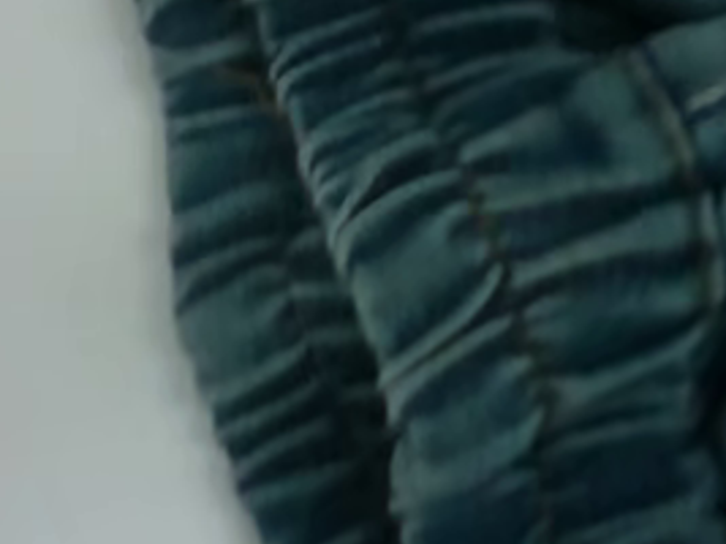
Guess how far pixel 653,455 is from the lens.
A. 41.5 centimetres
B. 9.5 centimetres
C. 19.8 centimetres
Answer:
C
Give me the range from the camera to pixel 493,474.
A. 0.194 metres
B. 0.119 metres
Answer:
A
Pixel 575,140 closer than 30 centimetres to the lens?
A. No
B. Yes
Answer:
B
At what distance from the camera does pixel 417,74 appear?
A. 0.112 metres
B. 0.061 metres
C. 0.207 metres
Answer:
C
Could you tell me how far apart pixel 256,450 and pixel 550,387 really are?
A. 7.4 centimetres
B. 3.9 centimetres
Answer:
B
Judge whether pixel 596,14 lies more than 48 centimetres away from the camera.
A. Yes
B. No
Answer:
B
